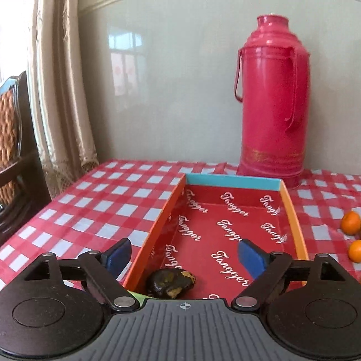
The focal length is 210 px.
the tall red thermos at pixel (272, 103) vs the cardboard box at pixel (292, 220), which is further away the tall red thermos
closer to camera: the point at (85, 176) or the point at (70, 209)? the point at (70, 209)
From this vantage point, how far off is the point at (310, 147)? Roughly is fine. approx. 46 centimetres
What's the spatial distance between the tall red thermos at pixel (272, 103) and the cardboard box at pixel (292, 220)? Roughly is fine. approx. 21 centimetres
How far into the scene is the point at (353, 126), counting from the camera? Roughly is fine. approx. 39 centimetres
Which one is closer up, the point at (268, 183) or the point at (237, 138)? the point at (268, 183)
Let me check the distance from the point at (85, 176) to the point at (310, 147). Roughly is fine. approx. 59 centimetres
